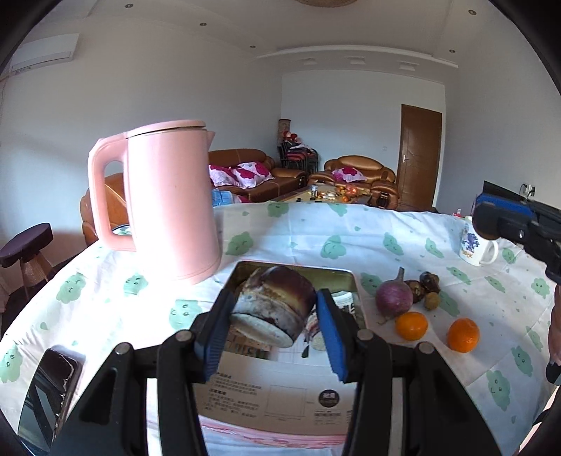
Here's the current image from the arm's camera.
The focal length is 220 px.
please estimate depth for the tall pink electric kettle located at <168, 200>
From where the picture was taken, the tall pink electric kettle located at <168, 200> is about 0.243 m away.
Which one is less deep in the scene, the stem located at <394, 298> or point <267, 107>?
Weighing the stem located at <394, 298> against point <267, 107> for camera distance, the nearer is the stem located at <394, 298>.
Tell me the distance from the viewpoint to the small yellowish fruit located at <432, 301>.
Looking through the camera, the small yellowish fruit located at <432, 301> is about 0.232 m away.
